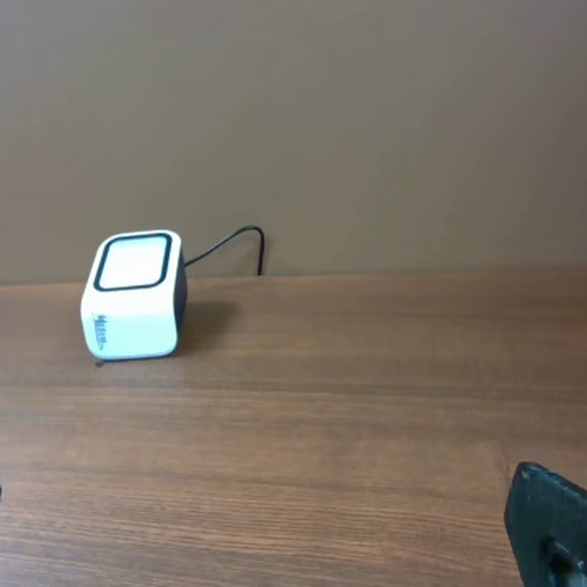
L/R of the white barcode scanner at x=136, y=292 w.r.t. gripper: left
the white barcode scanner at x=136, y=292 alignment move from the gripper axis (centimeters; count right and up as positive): [-11.0, -13.3]
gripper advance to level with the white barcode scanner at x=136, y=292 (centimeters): 37.2
